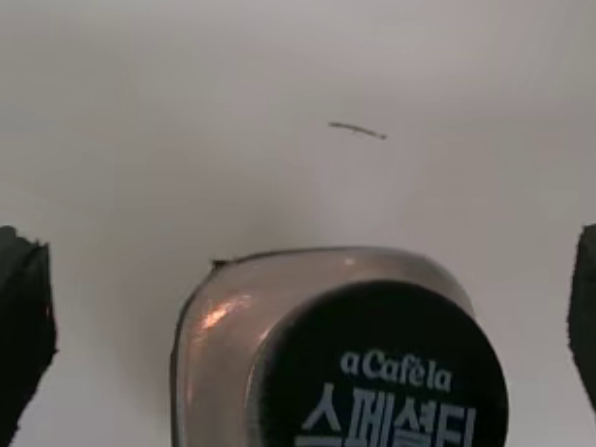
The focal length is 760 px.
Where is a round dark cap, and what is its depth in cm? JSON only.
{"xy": [383, 383], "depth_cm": 11.4}
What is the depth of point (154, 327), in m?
0.265
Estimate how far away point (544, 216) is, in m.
0.306
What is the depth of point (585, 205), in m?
0.311
